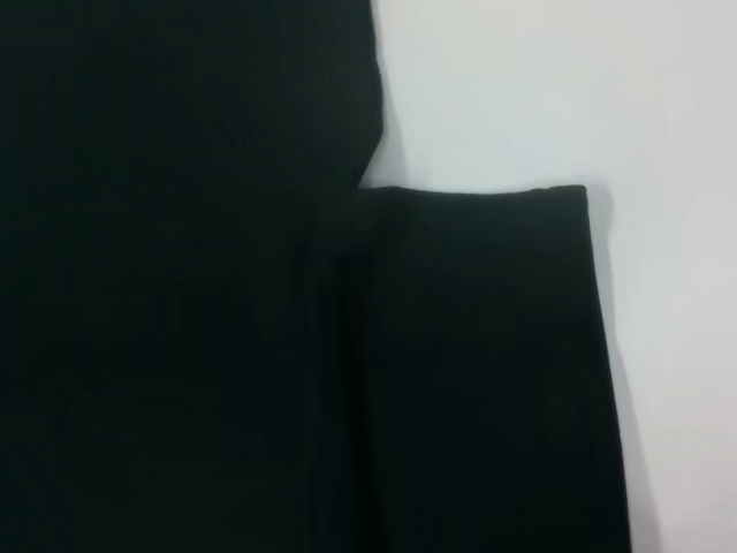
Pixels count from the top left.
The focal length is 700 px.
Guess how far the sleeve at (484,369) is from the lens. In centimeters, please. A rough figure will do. about 21 centimetres
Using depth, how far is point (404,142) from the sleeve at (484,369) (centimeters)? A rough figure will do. about 8 centimetres
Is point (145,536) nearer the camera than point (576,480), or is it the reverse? point (576,480)
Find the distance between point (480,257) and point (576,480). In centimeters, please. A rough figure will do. about 7 centimetres
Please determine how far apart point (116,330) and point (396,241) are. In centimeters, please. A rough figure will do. about 11 centimetres
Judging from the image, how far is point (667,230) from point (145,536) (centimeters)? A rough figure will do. about 19 centimetres
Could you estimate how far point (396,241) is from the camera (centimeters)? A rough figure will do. about 23 centimetres
